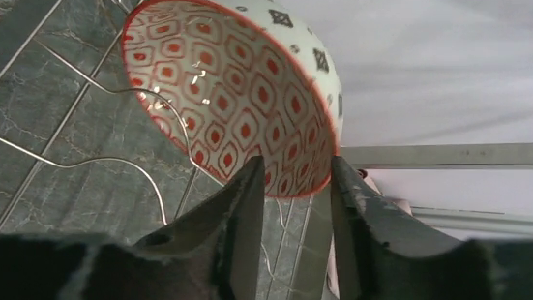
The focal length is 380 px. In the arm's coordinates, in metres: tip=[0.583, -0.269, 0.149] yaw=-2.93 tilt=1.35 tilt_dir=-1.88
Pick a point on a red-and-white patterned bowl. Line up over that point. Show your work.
Red-and-white patterned bowl: at (230, 99)
Going straight down, the gripper lands at: (77, 167)
Offset right in the image ≈ 0.006 m
Offset up in the image ≈ 0.031 m
Image right, in the arm's axes = (cos(yaw), sin(yaw)) = (cos(-2.93), sin(-2.93)) = (-0.978, -0.210)
Image up, in the arm's axes = (-sin(yaw), cos(yaw)) = (0.210, -0.978)
Move = offset right · image right + offset up · image up = 0.006 · (-0.978, -0.210) + 0.031 · (0.210, -0.978) = (0.001, -0.032) m
New position = tip + move = (0.583, -0.269) + (0.001, -0.032) = (0.584, -0.301) m
Distance to move = √(0.001² + (-0.032)²) = 0.032 m
Lined up to begin with (within 0.02 m)? 0.032 ≥ 0.02, so no
